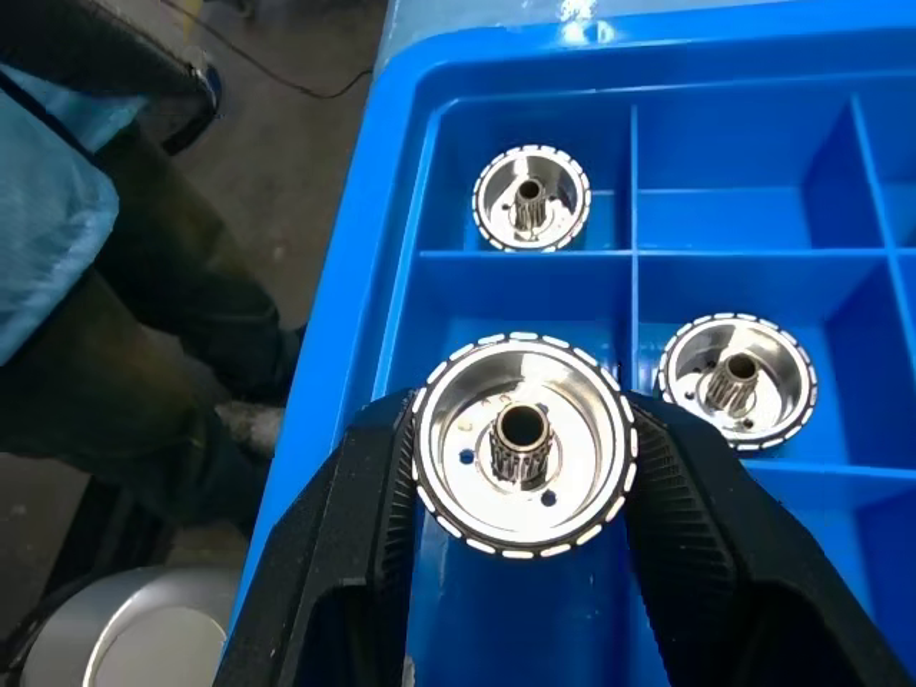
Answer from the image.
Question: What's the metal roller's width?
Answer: around 1.3 in

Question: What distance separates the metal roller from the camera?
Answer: around 3.3 in

